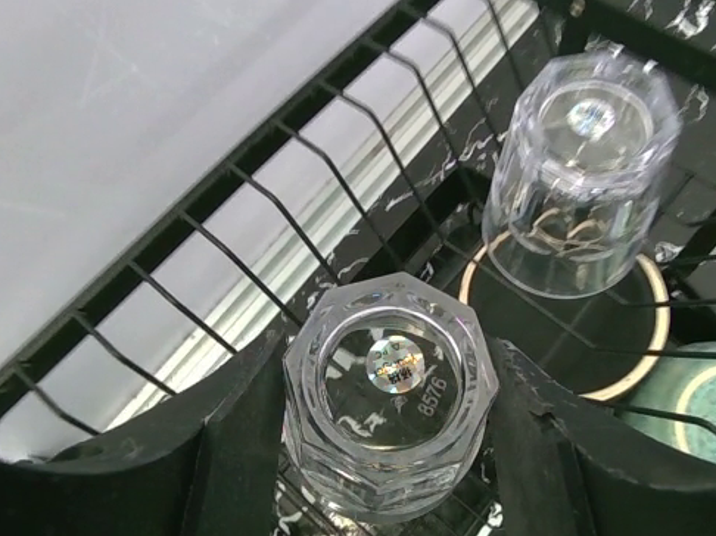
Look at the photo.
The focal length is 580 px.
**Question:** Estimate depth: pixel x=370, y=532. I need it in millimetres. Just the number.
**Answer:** 377

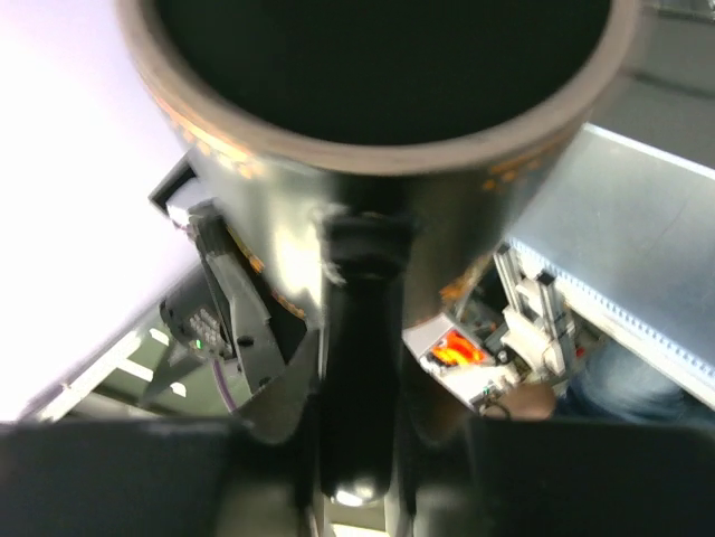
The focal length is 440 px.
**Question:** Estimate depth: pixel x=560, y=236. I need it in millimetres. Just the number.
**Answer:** 645

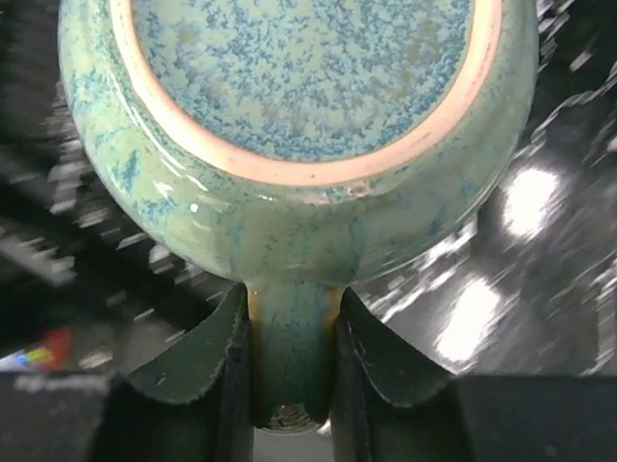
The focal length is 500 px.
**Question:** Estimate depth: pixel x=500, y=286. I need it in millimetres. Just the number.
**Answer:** 310

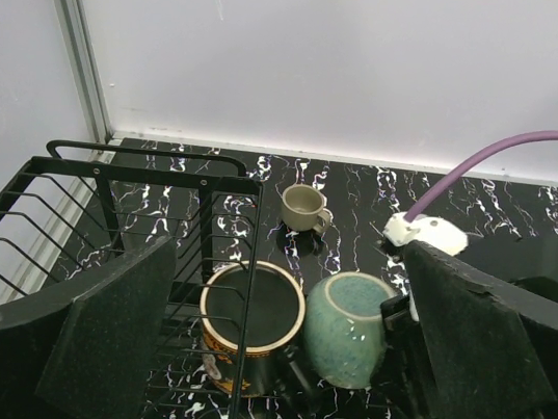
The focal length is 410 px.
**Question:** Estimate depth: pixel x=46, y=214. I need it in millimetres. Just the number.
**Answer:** 623

